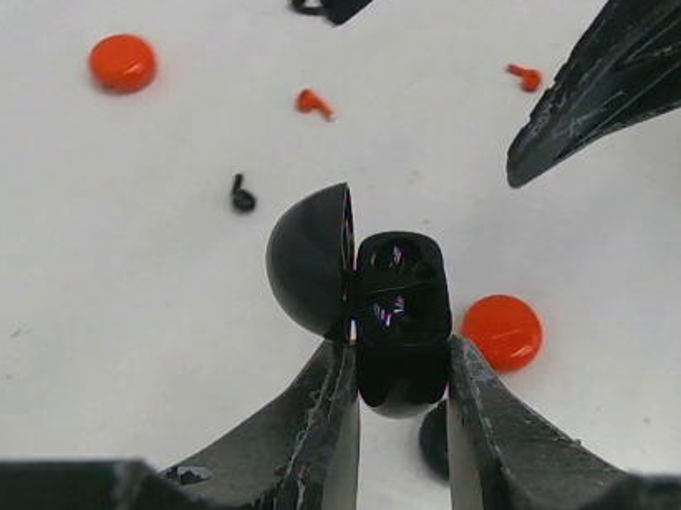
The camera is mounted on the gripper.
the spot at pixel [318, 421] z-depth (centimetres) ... 9
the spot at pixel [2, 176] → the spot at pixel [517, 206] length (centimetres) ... 36
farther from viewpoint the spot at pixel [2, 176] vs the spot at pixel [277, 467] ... spot at pixel [2, 176]
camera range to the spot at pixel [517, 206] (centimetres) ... 45
